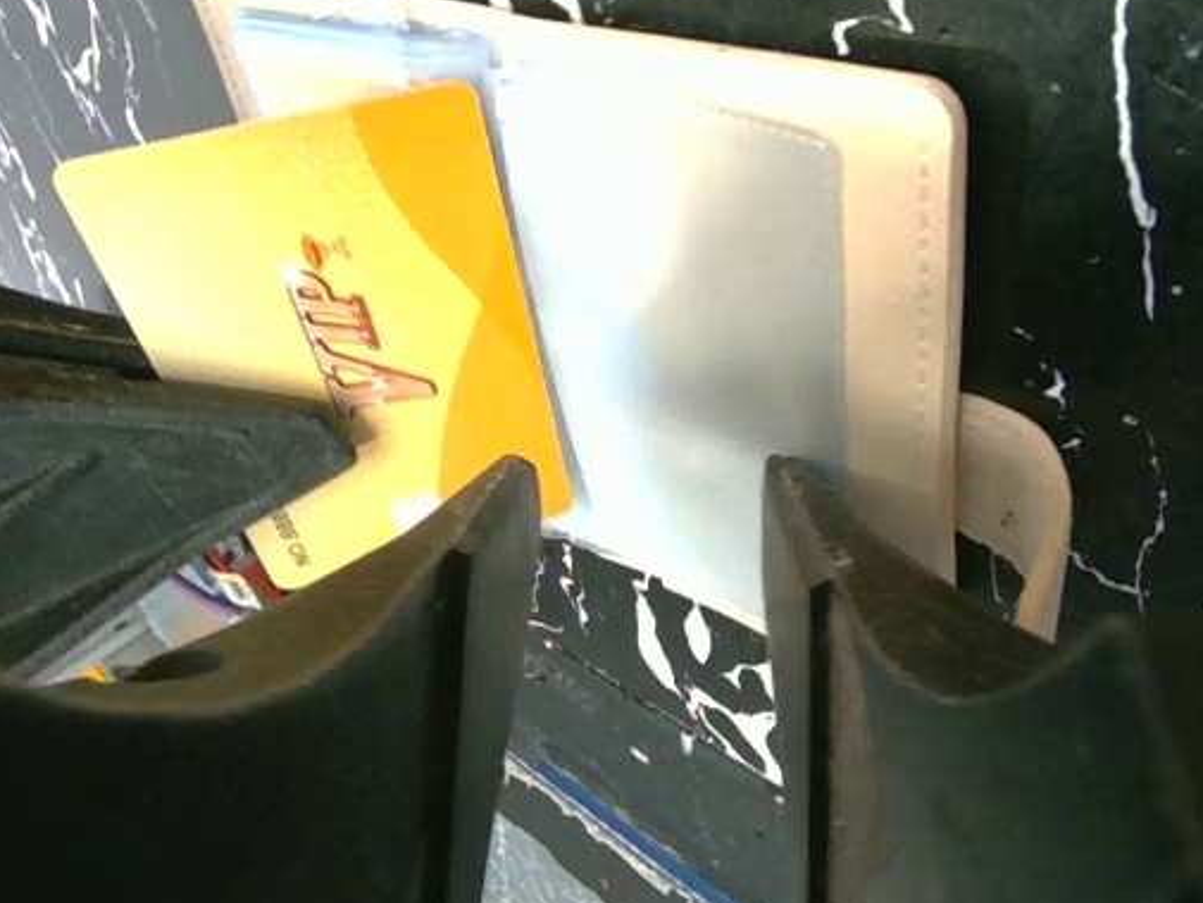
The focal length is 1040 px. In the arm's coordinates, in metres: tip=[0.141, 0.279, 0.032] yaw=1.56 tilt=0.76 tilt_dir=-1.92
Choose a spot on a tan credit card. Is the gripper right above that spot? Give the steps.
Tan credit card: pixel (298, 239)
Spot straight below the gripper: (703, 432)
Error right in the picture ≈ -0.046 m
Error up in the picture ≈ 0.031 m
Picture right, in the arm's axes = (cos(yaw), sin(yaw)) = (cos(1.56), sin(1.56)) = (0.011, 1.000)
Picture up, in the arm's axes = (-sin(yaw), cos(yaw)) = (-1.000, 0.011)
Move = error right × picture right + error up × picture up = -0.046 × (0.011, 1.000) + 0.031 × (-1.000, 0.011) = (-0.032, -0.046) m
New position = tip + move = (0.141, 0.279) + (-0.032, -0.046) = (0.109, 0.233) m
Length of the move = √((-0.032)² + (-0.046)²) = 0.056 m
Lined up (within 0.02 m)? 0.056 ≥ 0.02, so no
